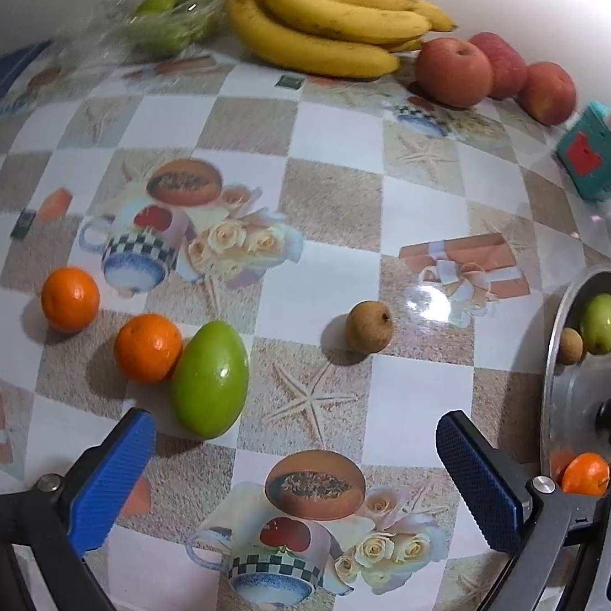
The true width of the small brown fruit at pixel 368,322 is 0.9 in.
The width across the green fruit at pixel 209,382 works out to 1.3 in.
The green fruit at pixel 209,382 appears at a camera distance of 5.5 in.
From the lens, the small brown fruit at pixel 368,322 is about 6.4 in away.
